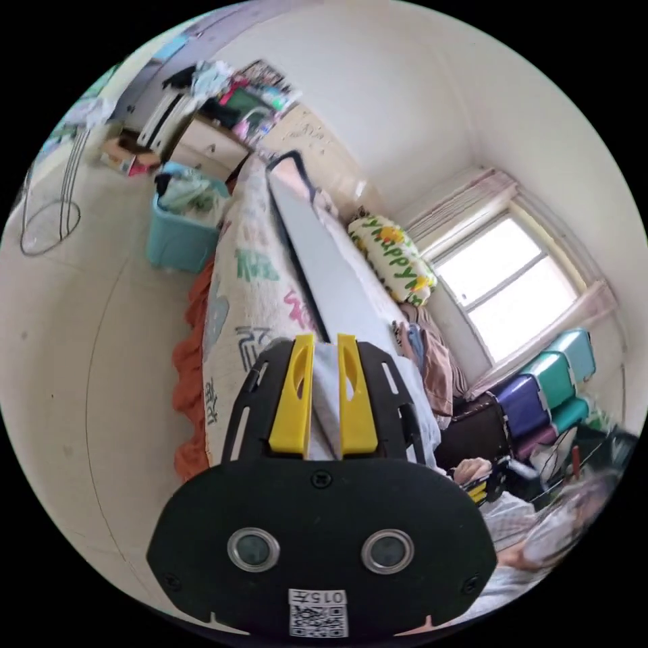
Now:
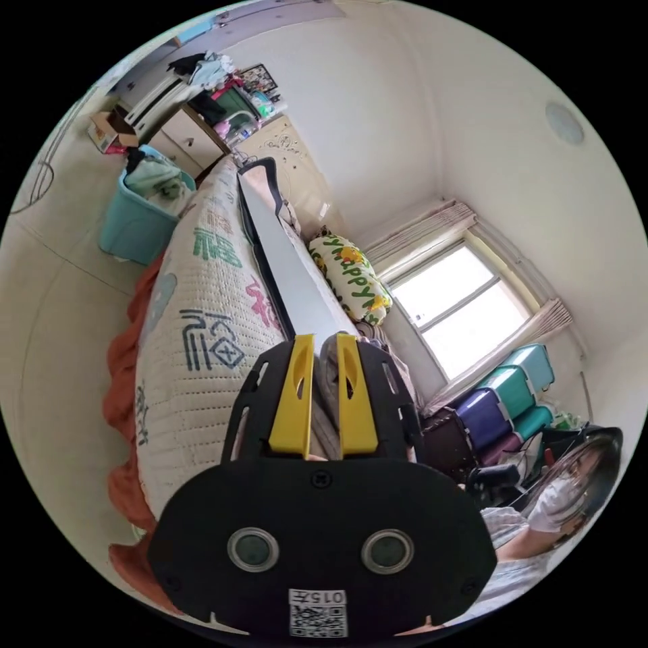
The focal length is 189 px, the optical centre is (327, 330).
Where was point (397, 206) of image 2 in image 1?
[435, 178]
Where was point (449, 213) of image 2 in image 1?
[490, 183]
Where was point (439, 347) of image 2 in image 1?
[485, 327]
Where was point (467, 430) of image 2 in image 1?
[505, 418]
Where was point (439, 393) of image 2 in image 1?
[483, 377]
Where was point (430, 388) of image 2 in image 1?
[474, 371]
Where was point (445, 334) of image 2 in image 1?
[491, 314]
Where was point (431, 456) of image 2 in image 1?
[468, 441]
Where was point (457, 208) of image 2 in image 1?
[498, 177]
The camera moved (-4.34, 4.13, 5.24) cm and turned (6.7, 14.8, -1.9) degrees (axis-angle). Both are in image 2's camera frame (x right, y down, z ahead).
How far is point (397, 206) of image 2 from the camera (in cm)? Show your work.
In image 1: (435, 178)
Lens distortion: too large to triangulate
Depth by eye ≈ 237.4 cm
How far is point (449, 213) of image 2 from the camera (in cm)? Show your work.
In image 1: (490, 183)
Lens distortion: too large to triangulate
Depth by eye ≈ 204.8 cm
